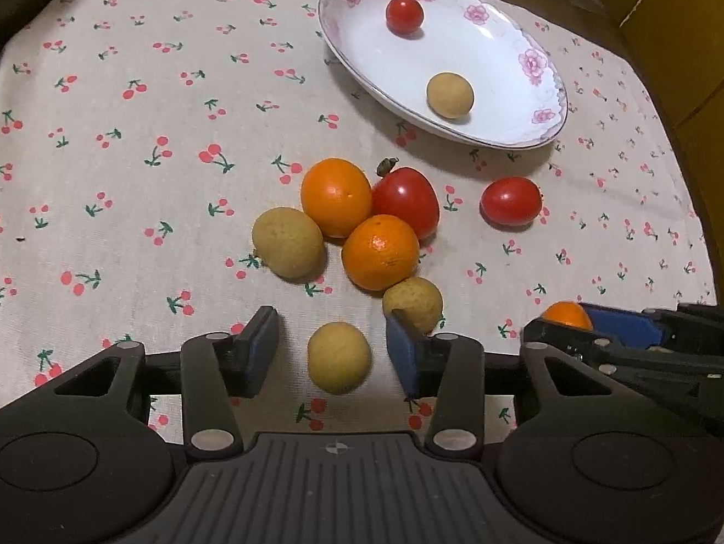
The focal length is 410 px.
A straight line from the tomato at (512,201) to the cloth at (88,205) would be 21.8 cm long.
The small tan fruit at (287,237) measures 3.3 cm across.
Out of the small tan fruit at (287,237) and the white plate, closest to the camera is the small tan fruit.
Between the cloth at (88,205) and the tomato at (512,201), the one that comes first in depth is the cloth.
